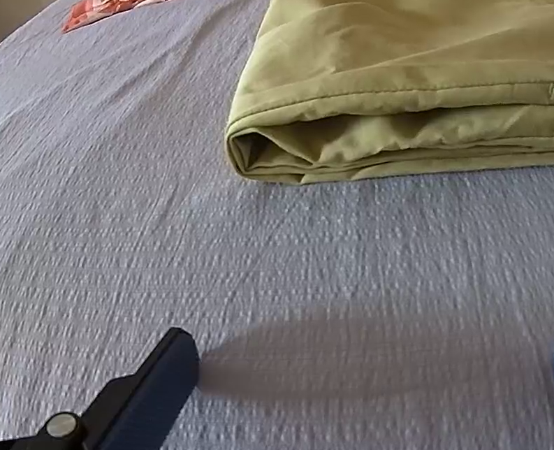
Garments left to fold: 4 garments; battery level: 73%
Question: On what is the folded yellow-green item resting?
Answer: It is resting on a greyish-lilac textured sheet.

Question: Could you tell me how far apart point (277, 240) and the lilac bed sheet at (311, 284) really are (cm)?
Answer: 2.2 centimeters

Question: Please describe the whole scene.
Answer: A folded yellow-green cloth item lies on a wrinkled, textured sheet of a greyish-lilac colour. Part of an orange-red patterned item is visible near the top left corner. A dark gripper finger enters the view from the lower left.

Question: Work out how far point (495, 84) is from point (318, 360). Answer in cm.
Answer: 10.8 centimeters

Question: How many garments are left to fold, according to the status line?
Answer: 4 garments

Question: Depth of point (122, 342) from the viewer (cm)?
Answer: 13.0 centimeters

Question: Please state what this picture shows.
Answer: The picture shows a folded yellow-green fabric item resting on a greyish-lilac textured sheet, with a dark gripper finger at the lower left.

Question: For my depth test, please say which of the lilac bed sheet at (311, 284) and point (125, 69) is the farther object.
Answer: Point (125, 69)

